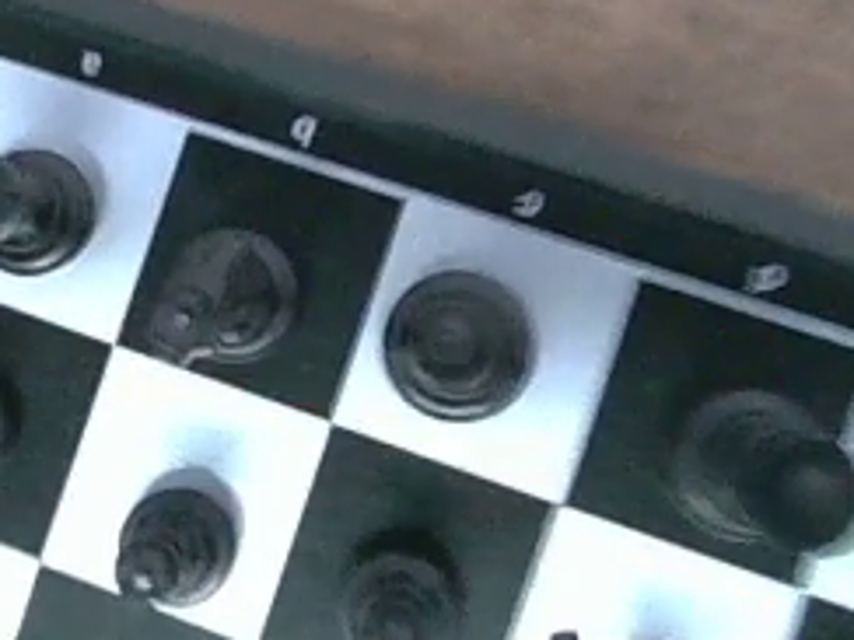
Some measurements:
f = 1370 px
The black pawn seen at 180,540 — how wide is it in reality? About 1.4 centimeters across.
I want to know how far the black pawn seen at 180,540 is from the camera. Roughly 17.7 centimeters from the viewpoint.
